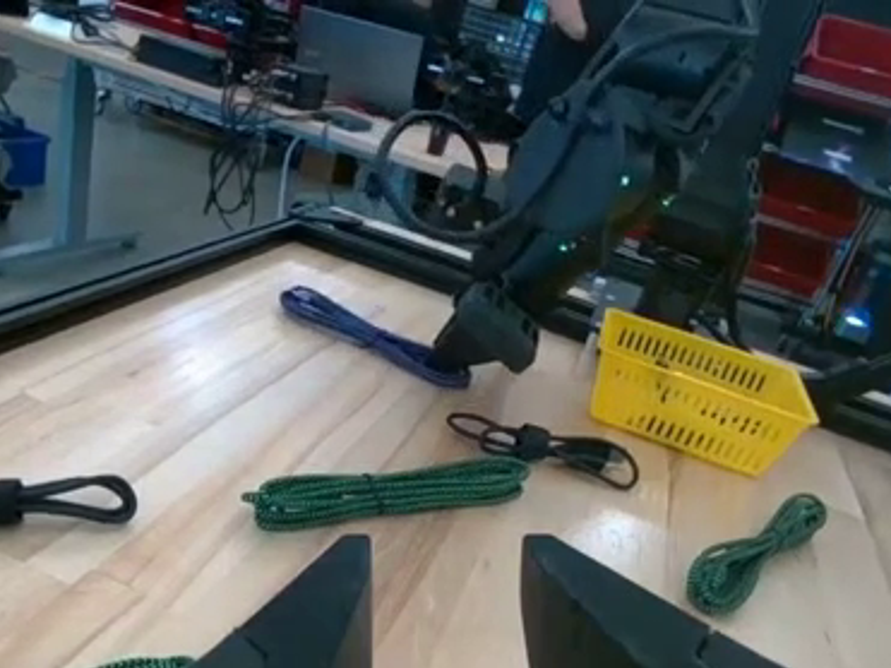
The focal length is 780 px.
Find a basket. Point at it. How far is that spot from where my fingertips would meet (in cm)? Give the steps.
Where the fingertips would meet: pixel (453, 575), depth ≈ 11.0 cm
Basket: pixel (697, 395), depth ≈ 53.2 cm
Forward = object depth − fingertip depth = 53.2 − 11.0 = 42.2 cm
Right of the fingertips ≈ 20.7 cm
Down from the fingertips ≈ -4.9 cm
Total distance = √(forward² + right² + down²) = √(42.2² + 20.7² + (-4.9)²) = 47.3 cm
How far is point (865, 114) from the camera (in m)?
3.595
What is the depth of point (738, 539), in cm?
46.9
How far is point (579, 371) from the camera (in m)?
0.653
